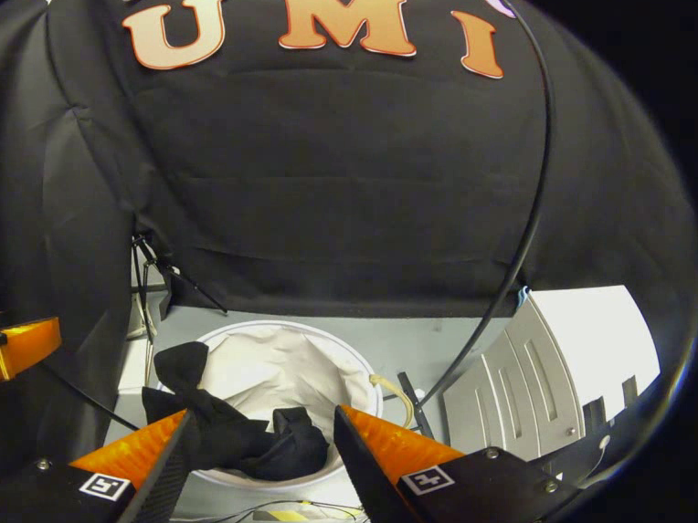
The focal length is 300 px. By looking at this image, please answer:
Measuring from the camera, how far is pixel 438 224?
98.9cm

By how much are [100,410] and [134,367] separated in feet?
2.016

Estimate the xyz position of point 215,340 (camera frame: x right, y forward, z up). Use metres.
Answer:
(-0.273, 0.544, -0.191)

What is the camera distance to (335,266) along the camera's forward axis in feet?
3.590

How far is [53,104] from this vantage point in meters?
0.390

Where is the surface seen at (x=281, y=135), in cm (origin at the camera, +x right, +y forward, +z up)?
(-16.8, 76.4, 41.8)

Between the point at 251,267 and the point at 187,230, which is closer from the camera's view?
the point at 187,230

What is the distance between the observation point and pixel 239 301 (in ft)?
3.917

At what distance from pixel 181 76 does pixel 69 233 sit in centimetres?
71.6

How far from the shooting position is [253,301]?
47.16 inches

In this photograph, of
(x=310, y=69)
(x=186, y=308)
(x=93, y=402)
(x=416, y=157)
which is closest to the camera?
(x=93, y=402)

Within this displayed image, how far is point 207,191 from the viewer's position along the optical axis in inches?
33.74

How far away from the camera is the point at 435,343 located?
1200 millimetres

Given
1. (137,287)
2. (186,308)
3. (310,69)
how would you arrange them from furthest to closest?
1. (186,308)
2. (137,287)
3. (310,69)

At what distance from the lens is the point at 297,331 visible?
617 millimetres

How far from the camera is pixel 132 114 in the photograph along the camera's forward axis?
2.044ft

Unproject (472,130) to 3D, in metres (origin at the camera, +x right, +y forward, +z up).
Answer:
(0.423, 0.771, 0.453)

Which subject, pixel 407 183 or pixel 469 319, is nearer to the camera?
pixel 407 183

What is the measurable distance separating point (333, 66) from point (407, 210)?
21.85 inches

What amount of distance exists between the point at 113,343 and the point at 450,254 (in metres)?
1.395

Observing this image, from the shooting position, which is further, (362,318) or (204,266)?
(362,318)

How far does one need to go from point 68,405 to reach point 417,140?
1.520 metres

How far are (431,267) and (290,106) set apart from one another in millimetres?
806
